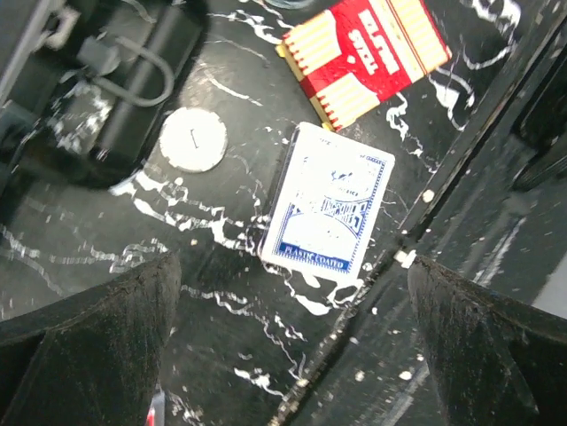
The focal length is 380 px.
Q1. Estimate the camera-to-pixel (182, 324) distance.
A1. 254 mm.

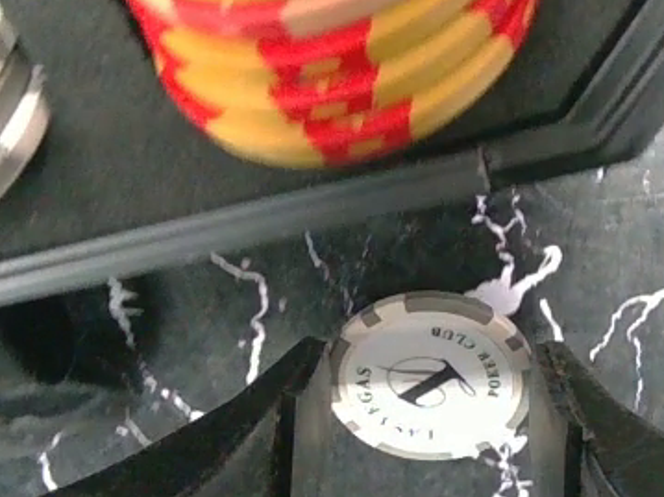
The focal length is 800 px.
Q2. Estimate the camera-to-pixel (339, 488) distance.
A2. 187 mm.

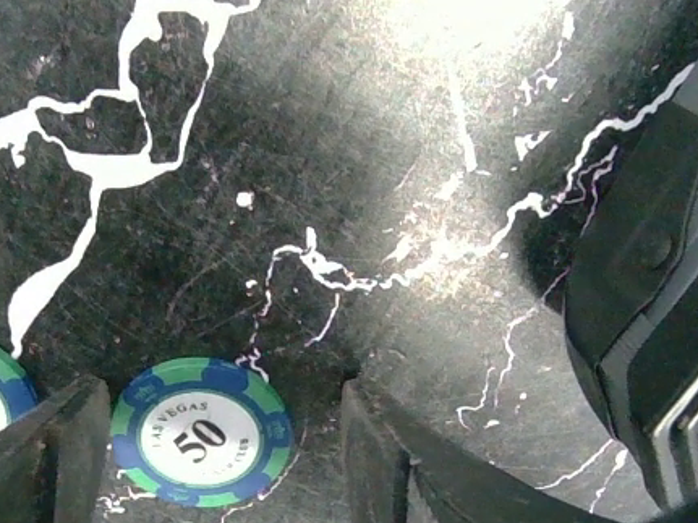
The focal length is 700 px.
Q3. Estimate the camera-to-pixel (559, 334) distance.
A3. 151 mm.

